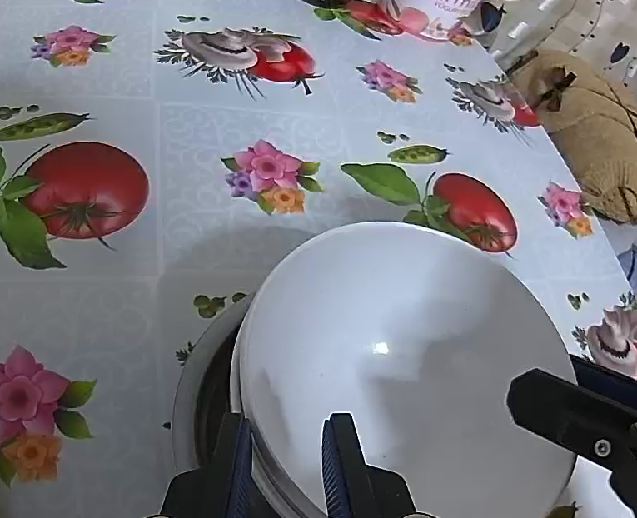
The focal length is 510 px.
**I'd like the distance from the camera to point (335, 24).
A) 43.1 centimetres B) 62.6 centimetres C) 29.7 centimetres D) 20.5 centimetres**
A

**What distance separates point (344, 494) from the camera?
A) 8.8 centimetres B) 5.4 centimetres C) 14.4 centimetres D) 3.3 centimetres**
A

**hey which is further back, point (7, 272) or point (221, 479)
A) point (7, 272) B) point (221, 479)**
A

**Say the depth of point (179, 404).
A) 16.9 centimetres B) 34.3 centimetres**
A

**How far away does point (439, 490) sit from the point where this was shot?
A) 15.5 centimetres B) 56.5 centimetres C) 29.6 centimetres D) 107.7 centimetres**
A

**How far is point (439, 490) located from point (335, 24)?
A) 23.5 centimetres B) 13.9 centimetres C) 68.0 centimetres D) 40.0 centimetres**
D

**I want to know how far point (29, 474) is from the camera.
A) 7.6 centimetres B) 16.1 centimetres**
B

